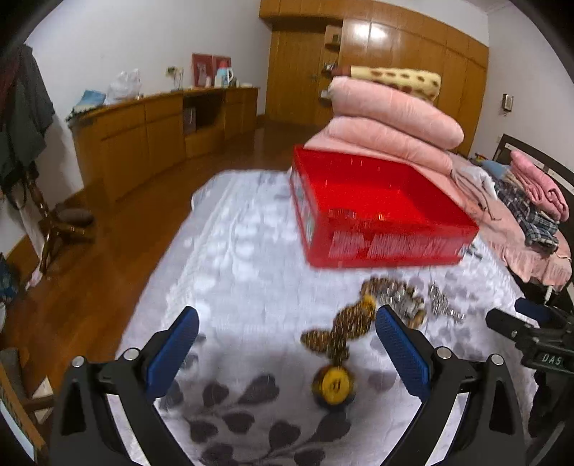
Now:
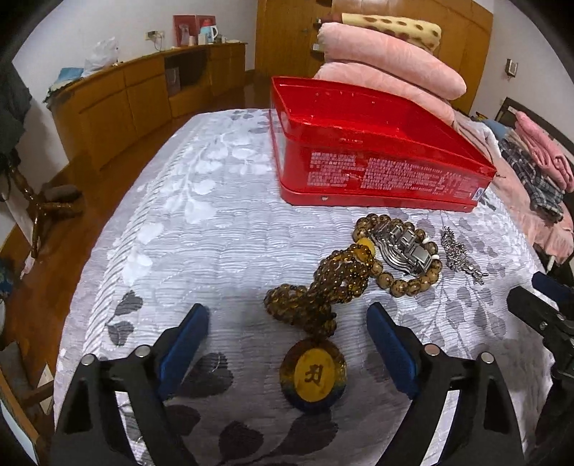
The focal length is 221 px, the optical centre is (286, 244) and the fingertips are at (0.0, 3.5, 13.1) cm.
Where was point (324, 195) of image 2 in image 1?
[340, 261]
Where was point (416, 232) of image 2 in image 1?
[407, 288]
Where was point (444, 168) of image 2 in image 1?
[432, 236]
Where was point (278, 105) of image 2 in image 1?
[304, 181]
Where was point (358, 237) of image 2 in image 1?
[364, 293]
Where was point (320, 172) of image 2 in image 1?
[338, 246]
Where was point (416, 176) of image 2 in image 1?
[409, 244]
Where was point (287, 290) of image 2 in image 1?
[315, 331]
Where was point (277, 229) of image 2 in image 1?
[305, 288]
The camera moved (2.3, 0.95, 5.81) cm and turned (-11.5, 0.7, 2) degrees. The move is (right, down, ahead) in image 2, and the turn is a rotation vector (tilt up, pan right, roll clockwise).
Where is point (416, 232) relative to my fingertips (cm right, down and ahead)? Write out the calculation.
Same point in image 1: (407, 288)
Lens distortion: too large to triangulate
Depth by eye: about 15.9 cm
Right of the camera: about 10.6 cm
Down from the camera: about -0.9 cm
From the fingertips = (right, down, depth) - fingertips = (10.6, -0.9, 15.9) - (0.0, 3.5, 13.1) = (10.6, -4.4, 2.8) cm
If I closed now, would that point be between the fingertips? no
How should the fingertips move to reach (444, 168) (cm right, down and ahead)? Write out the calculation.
Same point in image 1: (432, 236)
Lens distortion: too large to triangulate
Depth by eye: about 15.0 cm
Right of the camera: about 13.9 cm
Down from the camera: about -6.7 cm
From the fingertips = (right, down, depth) - fingertips = (13.9, -6.7, 15.0) - (0.0, 3.5, 13.1) = (13.9, -10.2, 1.9) cm
If I closed now, would that point be between the fingertips? no
